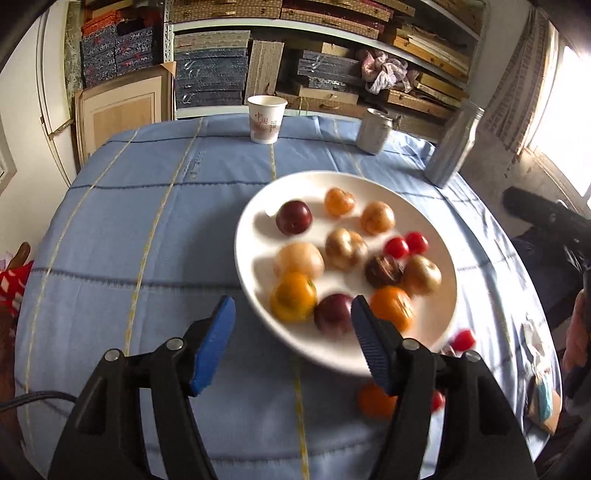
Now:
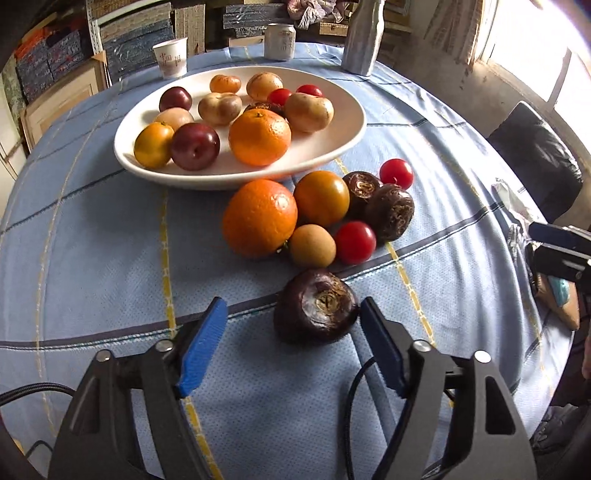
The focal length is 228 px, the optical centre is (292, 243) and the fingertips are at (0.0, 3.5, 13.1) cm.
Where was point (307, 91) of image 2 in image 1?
[418, 244]
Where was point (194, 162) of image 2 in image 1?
[340, 336]
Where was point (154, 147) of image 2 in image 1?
[302, 311]
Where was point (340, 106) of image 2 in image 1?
[439, 259]
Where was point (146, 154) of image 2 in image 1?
[290, 314]
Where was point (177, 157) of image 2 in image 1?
[325, 328]
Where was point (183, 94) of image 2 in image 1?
[306, 212]
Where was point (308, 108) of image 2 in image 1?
[426, 280]
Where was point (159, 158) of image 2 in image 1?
[302, 320]
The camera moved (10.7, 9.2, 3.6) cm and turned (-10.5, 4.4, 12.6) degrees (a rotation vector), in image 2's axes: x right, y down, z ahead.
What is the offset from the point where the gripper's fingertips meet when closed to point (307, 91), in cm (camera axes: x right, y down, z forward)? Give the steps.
Same point in image 1: (418, 244)
Lens distortion: too large to triangulate
Depth by eye ≈ 21.2 cm
Right of the camera ≈ 1.7 cm
Down from the camera ≈ -17.0 cm
Offset = (right, down, depth) - fingertips = (1.7, -17.0, 21.2) - (0.0, 3.5, 13.1) = (1.7, -20.5, 8.1) cm
Would the fingertips close on that exact spot? no
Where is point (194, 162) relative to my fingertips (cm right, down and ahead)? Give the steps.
Same point in image 1: (340, 336)
Lens distortion: too large to triangulate
Depth by eye ≈ 14.8 cm
Right of the camera ≈ -7.1 cm
Down from the camera ≈ -6.0 cm
Offset = (right, down, depth) - fingertips = (-7.1, -6.0, 14.8) - (0.0, 3.5, 13.1) = (-7.1, -9.5, 1.7) cm
Would the fingertips close on that exact spot? no
